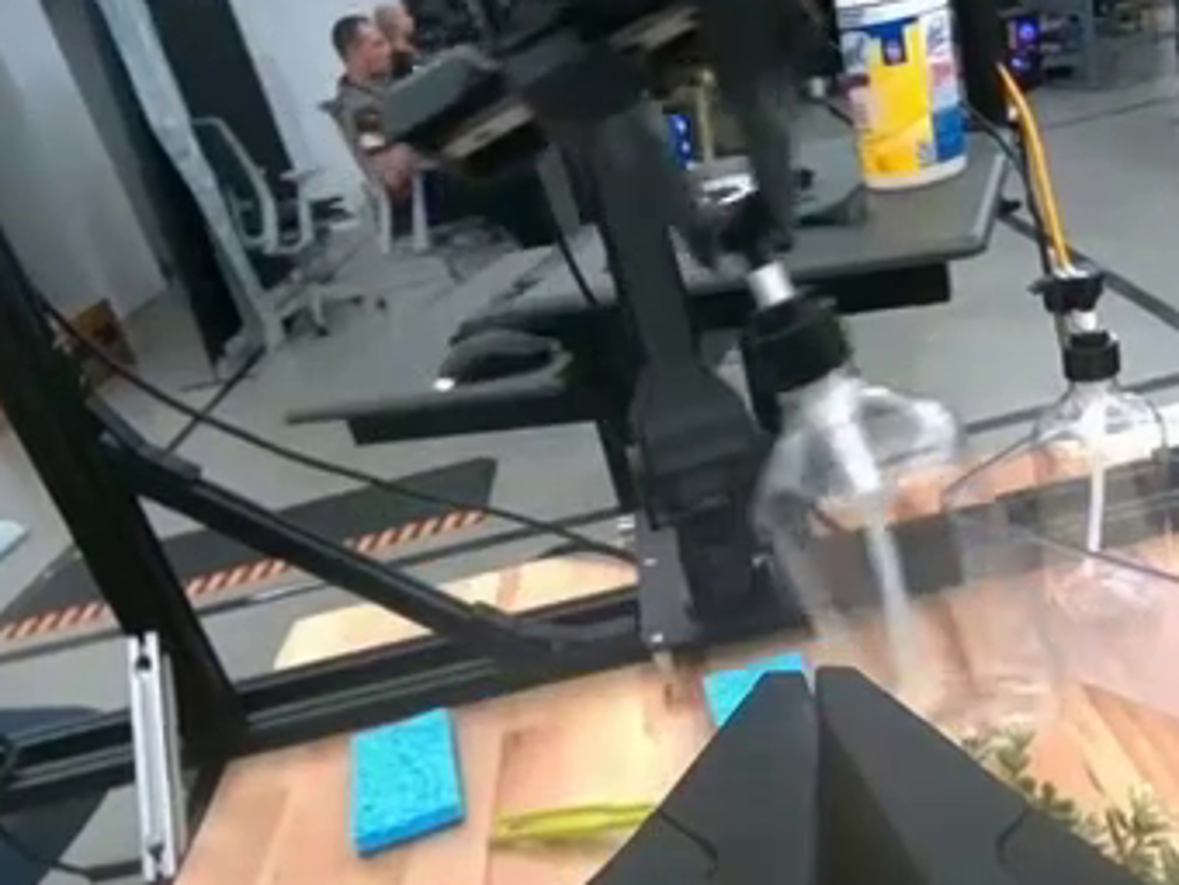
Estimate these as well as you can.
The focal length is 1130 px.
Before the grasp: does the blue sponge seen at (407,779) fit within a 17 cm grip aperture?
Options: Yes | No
Yes
